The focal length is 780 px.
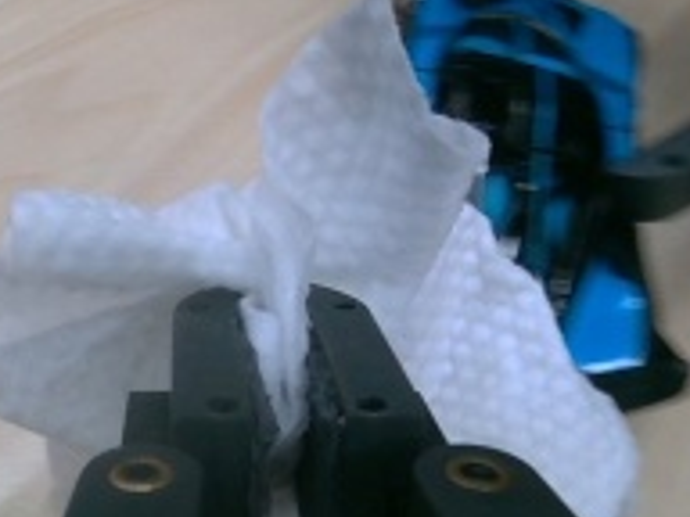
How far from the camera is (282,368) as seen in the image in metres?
0.09

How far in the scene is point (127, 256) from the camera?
0.09 m

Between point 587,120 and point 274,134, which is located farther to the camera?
point 587,120

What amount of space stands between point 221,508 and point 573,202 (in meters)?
0.14

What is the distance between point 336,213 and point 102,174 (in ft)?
0.33

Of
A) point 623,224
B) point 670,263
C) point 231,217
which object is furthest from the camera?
point 670,263

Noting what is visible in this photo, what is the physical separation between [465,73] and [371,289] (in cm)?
10.7

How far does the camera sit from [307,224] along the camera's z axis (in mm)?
107

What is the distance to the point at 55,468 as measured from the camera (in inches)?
5.77

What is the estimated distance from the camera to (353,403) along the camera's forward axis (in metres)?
0.07

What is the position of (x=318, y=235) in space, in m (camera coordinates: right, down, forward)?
(-0.004, -0.003, 0.110)

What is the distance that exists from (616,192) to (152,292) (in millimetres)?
122

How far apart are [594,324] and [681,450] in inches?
1.89

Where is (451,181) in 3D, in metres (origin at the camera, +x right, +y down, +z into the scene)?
(0.014, -0.011, 0.117)

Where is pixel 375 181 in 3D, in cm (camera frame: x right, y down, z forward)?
(0.4, -1.1, 11.4)

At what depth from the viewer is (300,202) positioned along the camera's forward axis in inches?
4.32

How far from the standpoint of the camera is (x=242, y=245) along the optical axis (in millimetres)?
100

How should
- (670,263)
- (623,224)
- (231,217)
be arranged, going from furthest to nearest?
1. (670,263)
2. (623,224)
3. (231,217)

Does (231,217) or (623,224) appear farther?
(623,224)

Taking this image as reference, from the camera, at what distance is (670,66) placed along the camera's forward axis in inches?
10.83

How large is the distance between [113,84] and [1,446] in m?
0.10

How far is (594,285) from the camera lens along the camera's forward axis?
0.18m
